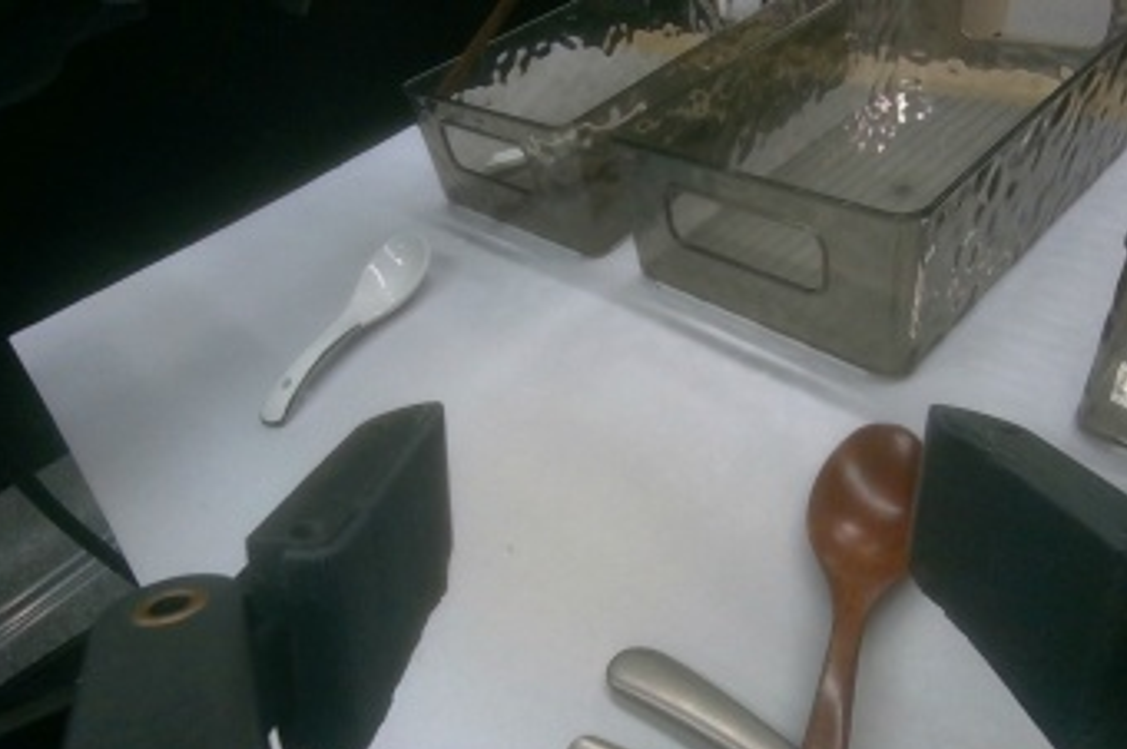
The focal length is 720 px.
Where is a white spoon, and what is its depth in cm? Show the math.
Location: (396, 273)
Endpoints: (263, 404), (427, 240)
Apparent size = sqrt((427 - 263)^2 + (404 - 240)^2) = 232 px
Real size ≈ 12.6 cm
Depth = focal length * real size / apparent size = 720 * 12.6 / 232 = 39.1 cm
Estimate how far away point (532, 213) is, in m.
0.416
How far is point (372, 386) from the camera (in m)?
0.358
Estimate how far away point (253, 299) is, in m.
0.441
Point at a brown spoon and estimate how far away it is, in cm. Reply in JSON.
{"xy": [863, 488], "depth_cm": 23.4}
